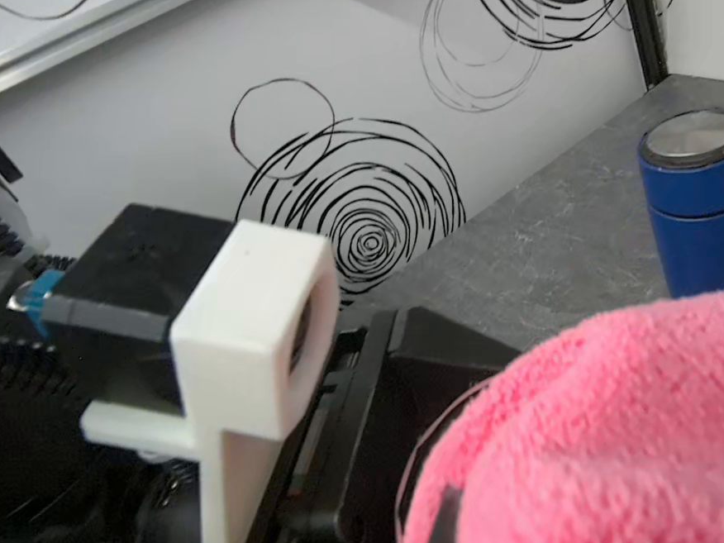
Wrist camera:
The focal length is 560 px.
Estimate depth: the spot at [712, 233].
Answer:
Approximately 0.265 m.
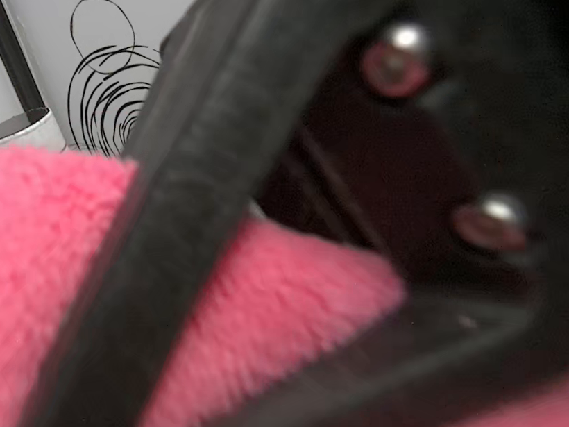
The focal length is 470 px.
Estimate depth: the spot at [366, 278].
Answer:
Approximately 0.066 m.
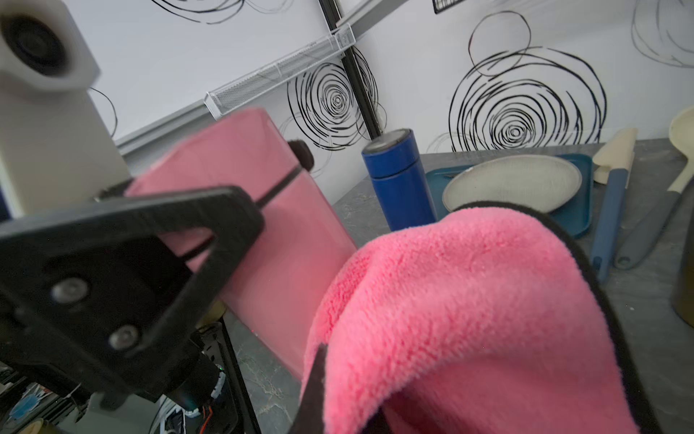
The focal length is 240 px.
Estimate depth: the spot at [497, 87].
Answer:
Approximately 0.569 m.
